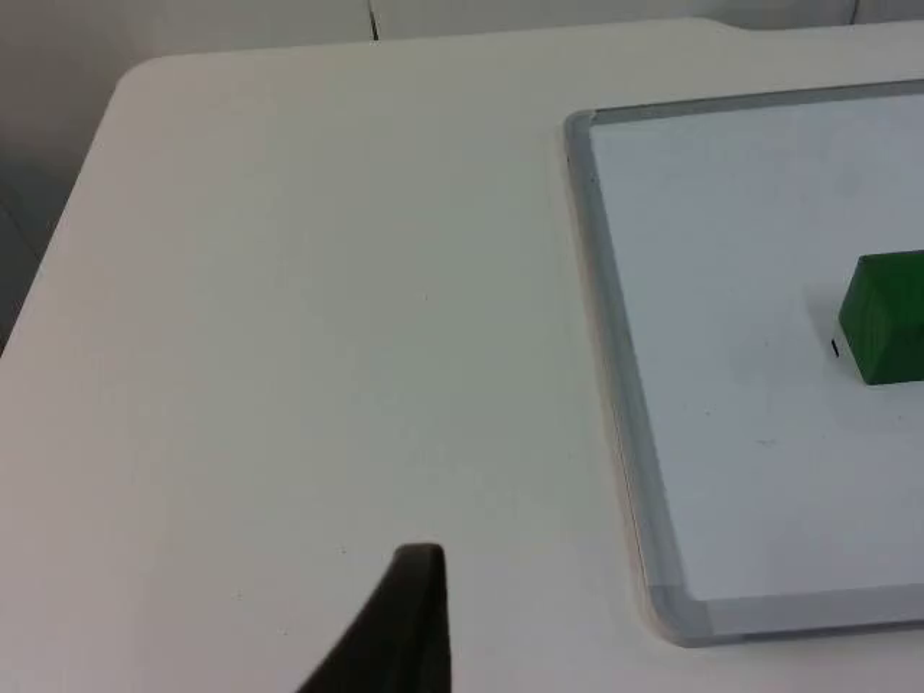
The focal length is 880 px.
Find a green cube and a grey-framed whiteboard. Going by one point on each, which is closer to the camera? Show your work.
Green cube: at (884, 303), depth ≈ 43.0 cm
Grey-framed whiteboard: at (732, 210), depth ≈ 55.8 cm
Depths: 43.0 < 55.8
Answer: green cube
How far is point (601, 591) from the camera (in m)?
0.40
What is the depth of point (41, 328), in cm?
53.7
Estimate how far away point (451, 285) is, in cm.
53.8
